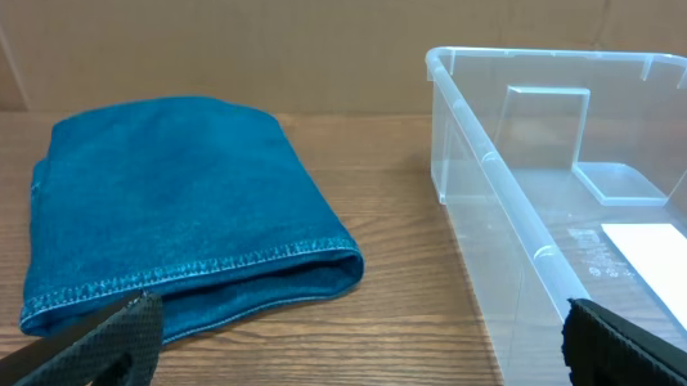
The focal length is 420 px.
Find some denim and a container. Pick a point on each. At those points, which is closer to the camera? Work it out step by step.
Denim: at (182, 211), depth ≈ 31.0 cm
Container: at (589, 140), depth ≈ 48.2 cm
Depths: 31.0 < 48.2
Closer to the camera: denim
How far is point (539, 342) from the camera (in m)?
0.191
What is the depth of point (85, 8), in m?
0.535
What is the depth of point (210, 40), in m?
0.565
